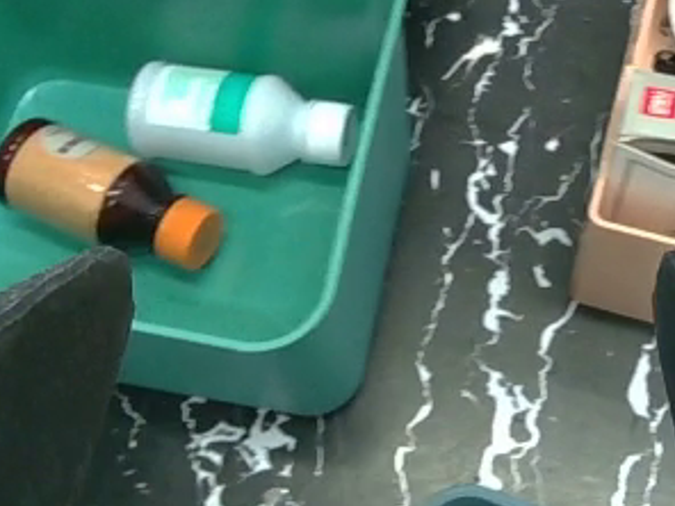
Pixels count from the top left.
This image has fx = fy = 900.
[request] Figure out the depth difference between point (322,466) and the closer point (110,302)
Reply in plain English.
[reply] 9.5 inches more distance.
[request] Is point (452,329) or point (44,69) the nearer one? Reply in plain English.
[reply] Point (452,329) is nearer the lens.
[request] distance from point (181,463) to point (110,302)? Reply in plain English.
[reply] Somewhere around 10.3 inches.
